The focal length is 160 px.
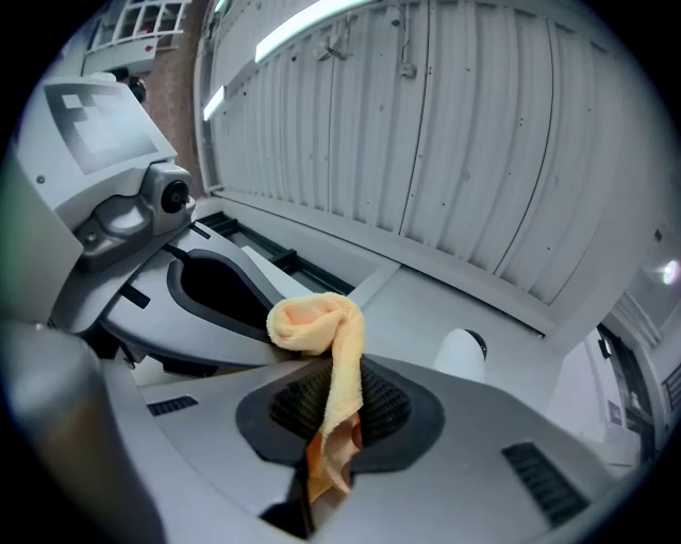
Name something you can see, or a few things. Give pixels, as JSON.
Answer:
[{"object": "long light strip", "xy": [301, 26]}]

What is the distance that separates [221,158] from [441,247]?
4.563m

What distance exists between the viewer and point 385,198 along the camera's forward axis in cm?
114.1

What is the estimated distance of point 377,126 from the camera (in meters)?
0.893

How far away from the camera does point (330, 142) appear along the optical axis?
3.794 feet

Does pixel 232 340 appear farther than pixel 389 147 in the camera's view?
No

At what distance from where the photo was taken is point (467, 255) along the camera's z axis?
0.937 metres

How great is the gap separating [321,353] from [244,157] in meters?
3.270

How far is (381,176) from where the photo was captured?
3.531 ft

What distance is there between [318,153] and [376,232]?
925 millimetres

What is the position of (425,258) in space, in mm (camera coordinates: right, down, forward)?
(513, -90, 965)

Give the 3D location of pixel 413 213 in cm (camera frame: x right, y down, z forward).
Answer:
(49.1, -42.8, 106.4)

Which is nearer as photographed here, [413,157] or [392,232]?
[413,157]

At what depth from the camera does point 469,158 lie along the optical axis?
68.3 centimetres

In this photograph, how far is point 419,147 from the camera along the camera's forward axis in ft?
2.660

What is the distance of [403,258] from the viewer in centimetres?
105.4

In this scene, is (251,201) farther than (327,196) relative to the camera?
Yes

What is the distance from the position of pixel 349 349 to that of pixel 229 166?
13.620ft
